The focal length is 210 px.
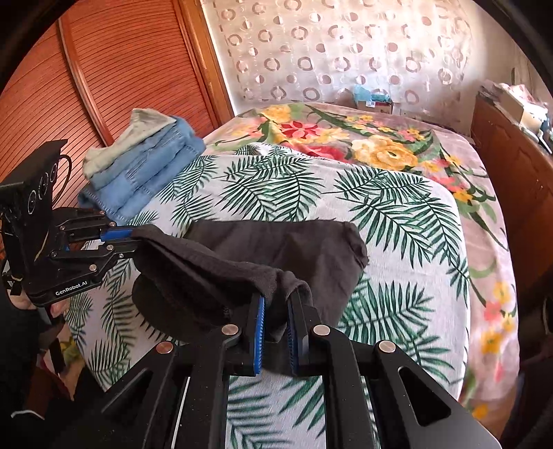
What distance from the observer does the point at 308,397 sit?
144 millimetres

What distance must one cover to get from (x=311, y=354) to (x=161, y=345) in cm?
5.6

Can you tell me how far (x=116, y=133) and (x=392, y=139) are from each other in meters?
1.219

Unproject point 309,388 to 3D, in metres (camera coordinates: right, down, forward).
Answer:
(0.030, 0.127, 0.149)

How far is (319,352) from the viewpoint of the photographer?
0.071 meters

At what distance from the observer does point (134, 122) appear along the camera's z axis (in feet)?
1.161

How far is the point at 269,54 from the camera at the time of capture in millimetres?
1405

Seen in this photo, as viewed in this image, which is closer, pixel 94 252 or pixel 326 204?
pixel 94 252

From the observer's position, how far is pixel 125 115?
0.660 metres

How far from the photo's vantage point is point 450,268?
0.608 ft

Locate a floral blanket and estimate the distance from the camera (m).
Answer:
(363, 138), 0.857 m

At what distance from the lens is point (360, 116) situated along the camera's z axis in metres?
1.001

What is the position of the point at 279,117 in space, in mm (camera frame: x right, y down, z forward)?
(32, -655, 1067)

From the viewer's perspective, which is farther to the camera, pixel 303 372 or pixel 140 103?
pixel 140 103

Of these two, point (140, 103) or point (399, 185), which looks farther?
point (140, 103)

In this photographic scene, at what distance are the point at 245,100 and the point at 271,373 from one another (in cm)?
231.0

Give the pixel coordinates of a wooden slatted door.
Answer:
(104, 69)

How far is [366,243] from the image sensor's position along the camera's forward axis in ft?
0.757

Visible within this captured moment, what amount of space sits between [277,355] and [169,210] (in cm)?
29.3
